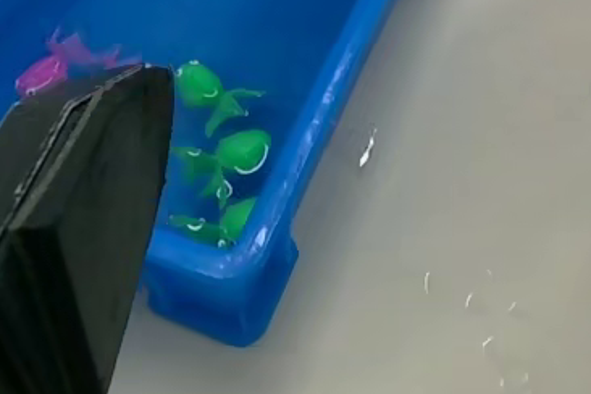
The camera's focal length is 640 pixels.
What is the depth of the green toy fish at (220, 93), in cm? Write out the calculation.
Physical span ≈ 3.0 cm
Opposite edges: (197, 61), (237, 116)
Span in the image = √((237 - 197)² + (116 - 61)²) = 68 px
Distance from the camera = focal length · physical span / span in the image = 640 · 3.0 / 68 = 28.2 cm
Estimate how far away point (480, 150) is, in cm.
30.0
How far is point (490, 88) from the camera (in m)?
0.324
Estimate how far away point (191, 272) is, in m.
0.190
